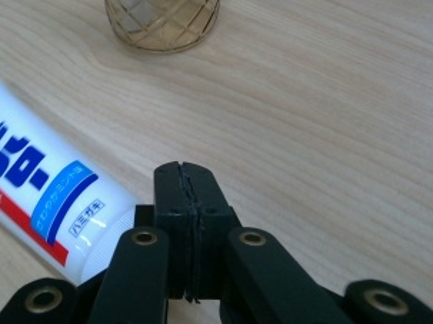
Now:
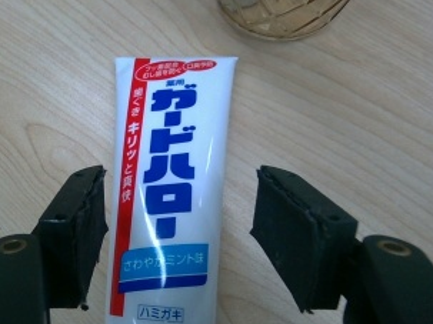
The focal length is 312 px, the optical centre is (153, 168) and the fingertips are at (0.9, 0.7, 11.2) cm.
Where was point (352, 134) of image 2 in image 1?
[227, 120]
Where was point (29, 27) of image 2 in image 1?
out of view
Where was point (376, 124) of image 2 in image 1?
[248, 111]
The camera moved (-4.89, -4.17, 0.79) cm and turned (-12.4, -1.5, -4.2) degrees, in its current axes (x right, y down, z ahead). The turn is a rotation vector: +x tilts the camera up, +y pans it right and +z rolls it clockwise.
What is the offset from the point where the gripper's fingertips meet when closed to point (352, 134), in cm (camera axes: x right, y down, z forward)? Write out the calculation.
Same point in image 1: (227, 120)
Lens distortion: small
Corrected for the turn = (227, 120) rotated by (12.4, 1.5, 4.2) degrees = (246, 53)
Shift in x = 246 - 352 = -106 px
Pixels from centre = 246 - 153 = 93 px
Depth = (focal length * move right - pixels from centre * move ahead) / shift = (312 * (-4.89) - 93 * 0.79) / (-106) = (-1525.68 - 73.47) / (-106) = -1599.15 / (-106) = 15.1 cm
Right of the camera = (x - centre x) * depth / focal length = (352 - 153) * 15.1 / 312 = 9.6 cm
Down from the camera = (y - centre y) * depth / focal length = (134 - 168) * 15.1 / 312 = -1.6 cm
Offset = (right, down, depth) - fingertips = (9.6, -1.6, 15.1) - (0.9, 0.7, 11.2) = (8.7, -2.3, 3.9) cm
Between the fingers? no
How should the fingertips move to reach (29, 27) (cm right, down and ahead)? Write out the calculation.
Same point in image 1: out of view, so can't triangulate
Depth: about 17.8 cm
Right of the camera = (x - centre x) * depth / focal length = (29 - 153) * 17.8 / 312 = -7.1 cm
Down from the camera = (y - centre y) * depth / focal length = (27 - 168) * 17.8 / 312 = -8.0 cm
Offset = (right, down, depth) - fingertips = (-7.1, -8.0, 17.8) - (0.9, 0.7, 11.2) = (-8.0, -8.7, 6.6) cm
Between the fingers? no
